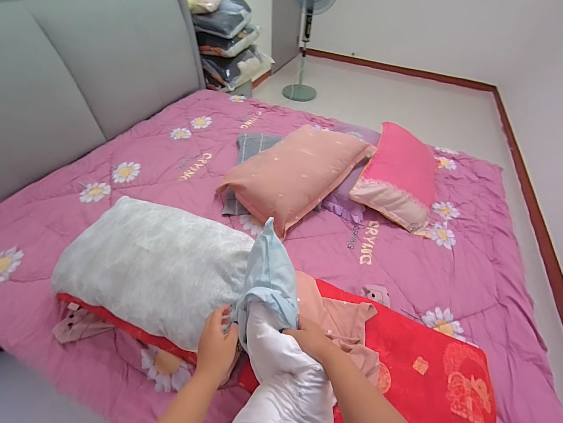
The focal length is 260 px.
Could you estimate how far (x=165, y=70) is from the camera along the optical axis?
1.58 meters

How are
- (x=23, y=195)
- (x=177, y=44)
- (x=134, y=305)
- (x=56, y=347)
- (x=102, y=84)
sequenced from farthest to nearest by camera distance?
1. (x=177, y=44)
2. (x=102, y=84)
3. (x=23, y=195)
4. (x=56, y=347)
5. (x=134, y=305)

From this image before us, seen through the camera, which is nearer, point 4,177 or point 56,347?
point 56,347

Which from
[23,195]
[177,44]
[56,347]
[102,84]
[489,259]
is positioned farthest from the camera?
[177,44]

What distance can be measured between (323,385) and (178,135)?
4.837 ft

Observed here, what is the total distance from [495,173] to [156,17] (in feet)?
6.89

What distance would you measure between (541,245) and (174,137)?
2338 mm

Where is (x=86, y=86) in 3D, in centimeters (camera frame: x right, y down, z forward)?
(-95.4, -61.2, 125.2)

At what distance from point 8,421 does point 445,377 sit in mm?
1815

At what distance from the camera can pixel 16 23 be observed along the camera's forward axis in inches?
39.46

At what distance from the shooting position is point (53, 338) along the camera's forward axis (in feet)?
2.50

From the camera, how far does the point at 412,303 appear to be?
2.933 ft

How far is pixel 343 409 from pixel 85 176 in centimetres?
141.0

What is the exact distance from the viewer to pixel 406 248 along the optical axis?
1.06 meters

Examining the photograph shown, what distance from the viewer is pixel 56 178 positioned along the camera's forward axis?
3.937ft

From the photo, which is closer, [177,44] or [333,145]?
[333,145]

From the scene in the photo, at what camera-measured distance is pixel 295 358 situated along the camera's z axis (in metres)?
0.44

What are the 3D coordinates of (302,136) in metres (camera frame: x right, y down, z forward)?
(0.096, -0.345, 1.174)

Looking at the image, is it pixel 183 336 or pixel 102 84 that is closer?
pixel 183 336

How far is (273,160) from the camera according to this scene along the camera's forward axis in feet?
3.61

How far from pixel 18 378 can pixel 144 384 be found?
1.02m

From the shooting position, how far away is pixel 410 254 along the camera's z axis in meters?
1.04

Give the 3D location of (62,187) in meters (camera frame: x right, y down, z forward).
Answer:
(-0.997, -0.111, 1.167)
